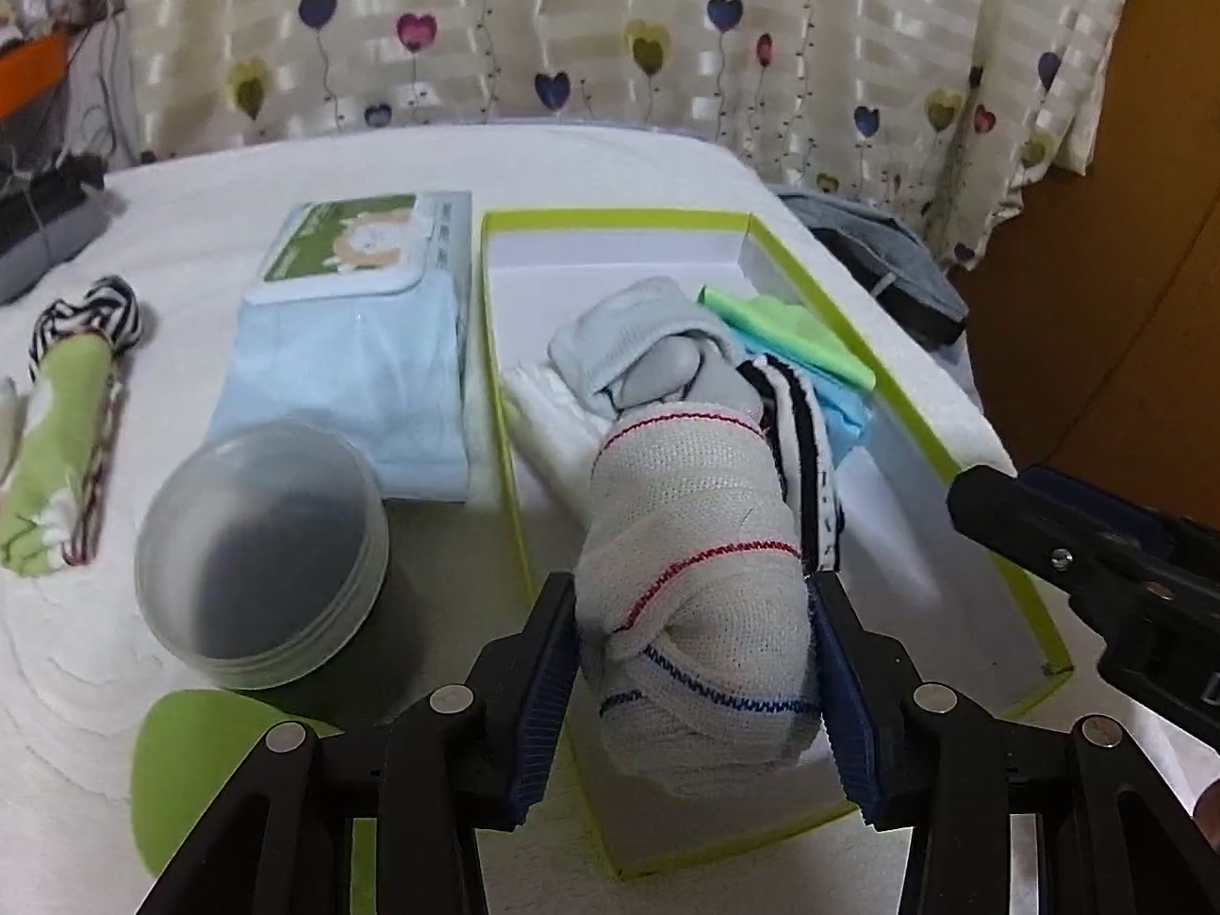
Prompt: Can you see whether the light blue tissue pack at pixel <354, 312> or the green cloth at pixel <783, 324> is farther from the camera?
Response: The green cloth.

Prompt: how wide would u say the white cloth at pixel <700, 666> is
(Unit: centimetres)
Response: 4.1 centimetres.

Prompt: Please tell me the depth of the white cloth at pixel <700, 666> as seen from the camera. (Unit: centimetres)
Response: 8.6 centimetres.

